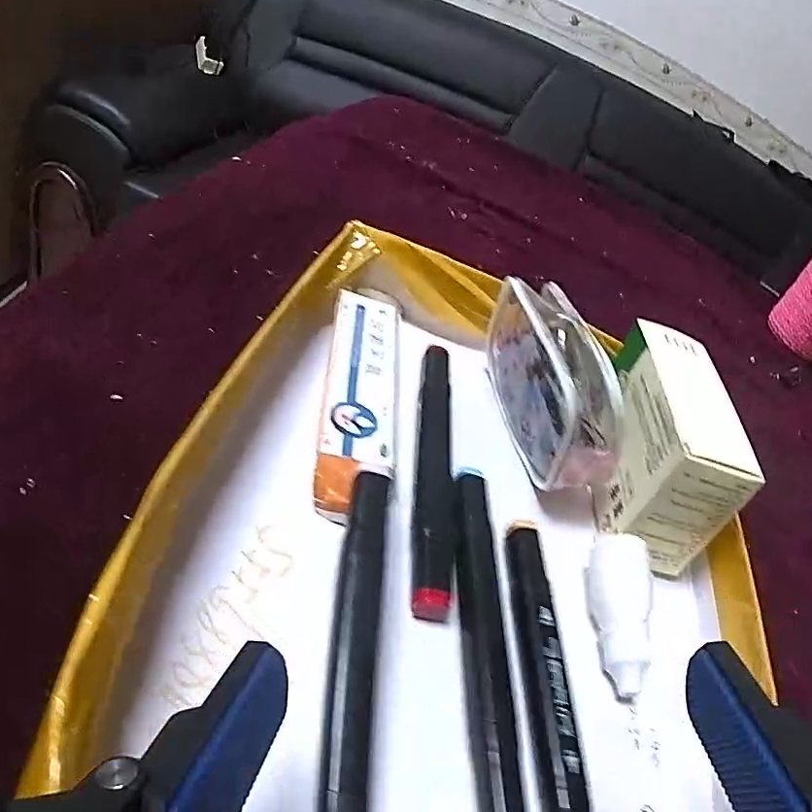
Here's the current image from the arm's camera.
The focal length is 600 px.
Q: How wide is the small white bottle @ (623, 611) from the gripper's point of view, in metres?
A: 0.024 metres
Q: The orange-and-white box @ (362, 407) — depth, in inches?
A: 9.2 inches
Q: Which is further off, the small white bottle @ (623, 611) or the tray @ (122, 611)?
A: The small white bottle
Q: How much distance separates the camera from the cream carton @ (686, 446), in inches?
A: 8.8 inches
